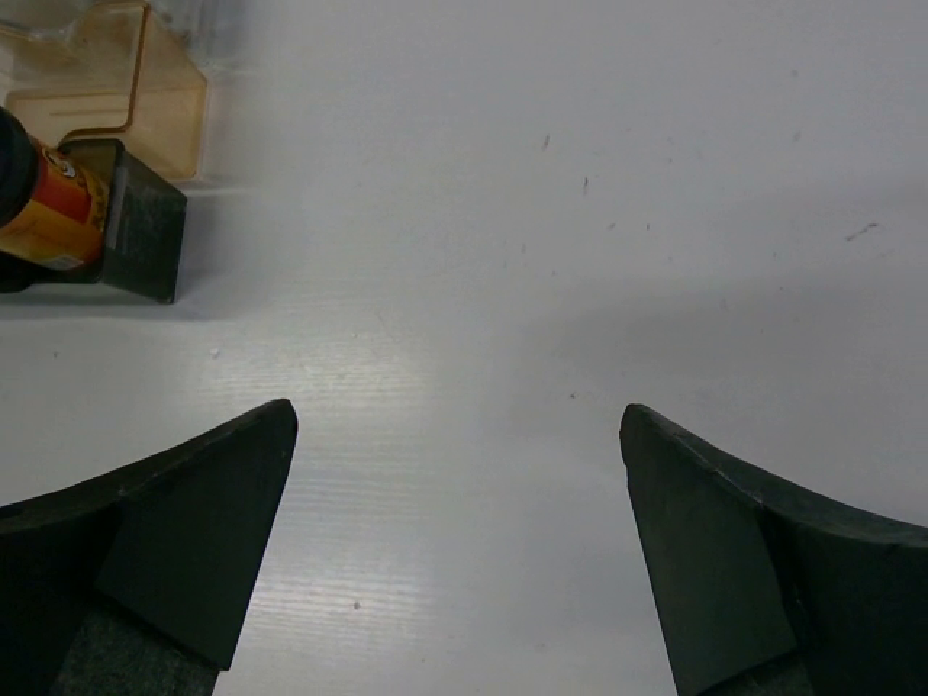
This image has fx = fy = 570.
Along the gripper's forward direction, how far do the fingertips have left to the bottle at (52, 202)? 13.9 centimeters
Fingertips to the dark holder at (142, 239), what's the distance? 26.1 centimeters
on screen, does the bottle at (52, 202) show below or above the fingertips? above
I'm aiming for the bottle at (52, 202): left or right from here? left
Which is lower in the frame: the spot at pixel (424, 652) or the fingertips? the spot at pixel (424, 652)
